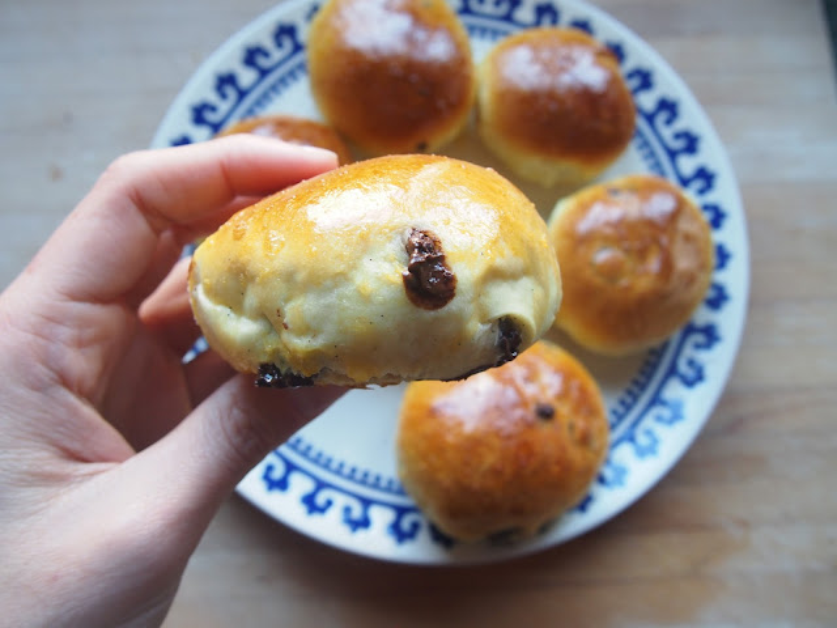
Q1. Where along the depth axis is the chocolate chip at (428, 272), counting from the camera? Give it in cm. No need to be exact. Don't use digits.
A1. Nineteen centimetres

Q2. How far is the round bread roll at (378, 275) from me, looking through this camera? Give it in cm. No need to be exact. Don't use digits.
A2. Nineteen centimetres

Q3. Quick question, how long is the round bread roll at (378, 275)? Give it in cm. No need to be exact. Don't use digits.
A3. Eight centimetres

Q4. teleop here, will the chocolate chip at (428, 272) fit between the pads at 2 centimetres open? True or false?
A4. True

